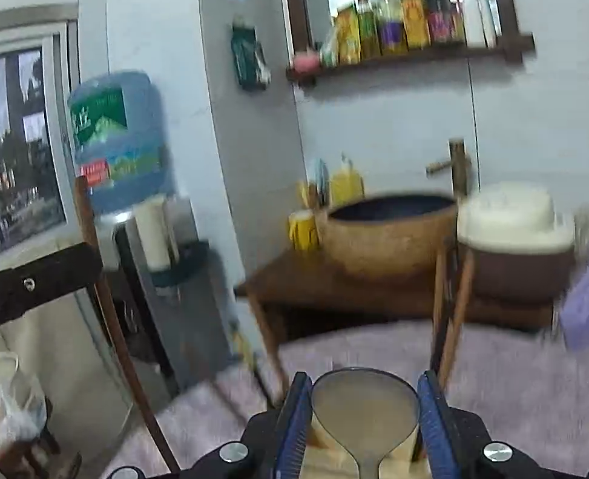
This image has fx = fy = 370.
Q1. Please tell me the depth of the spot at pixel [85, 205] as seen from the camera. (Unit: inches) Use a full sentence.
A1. The camera sees the spot at pixel [85, 205] at a depth of 6.2 in.

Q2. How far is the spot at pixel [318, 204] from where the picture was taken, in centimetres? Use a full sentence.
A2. The camera sees the spot at pixel [318, 204] at a depth of 125.7 cm.

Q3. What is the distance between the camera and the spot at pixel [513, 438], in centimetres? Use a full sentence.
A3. The spot at pixel [513, 438] has a depth from the camera of 32.9 cm.

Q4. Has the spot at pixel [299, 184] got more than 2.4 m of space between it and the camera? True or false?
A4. False.

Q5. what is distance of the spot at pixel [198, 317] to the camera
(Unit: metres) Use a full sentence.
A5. The depth of the spot at pixel [198, 317] is 1.117 m.

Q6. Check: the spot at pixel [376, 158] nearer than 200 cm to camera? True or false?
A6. True.

